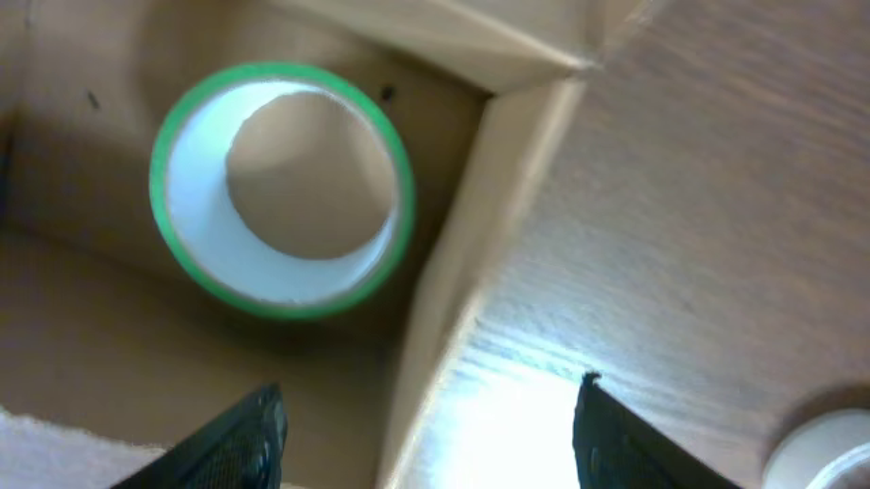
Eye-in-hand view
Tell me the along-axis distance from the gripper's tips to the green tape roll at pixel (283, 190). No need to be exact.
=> 12 centimeters
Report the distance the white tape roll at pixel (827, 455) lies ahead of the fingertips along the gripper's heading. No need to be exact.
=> 10 centimeters
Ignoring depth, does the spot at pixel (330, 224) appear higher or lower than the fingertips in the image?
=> higher
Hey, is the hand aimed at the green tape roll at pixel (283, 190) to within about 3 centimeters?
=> no
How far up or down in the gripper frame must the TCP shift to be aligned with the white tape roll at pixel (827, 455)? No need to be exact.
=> down: 14 centimeters
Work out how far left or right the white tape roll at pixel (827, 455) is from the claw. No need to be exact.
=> right: 22 centimeters
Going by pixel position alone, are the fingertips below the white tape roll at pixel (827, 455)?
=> no
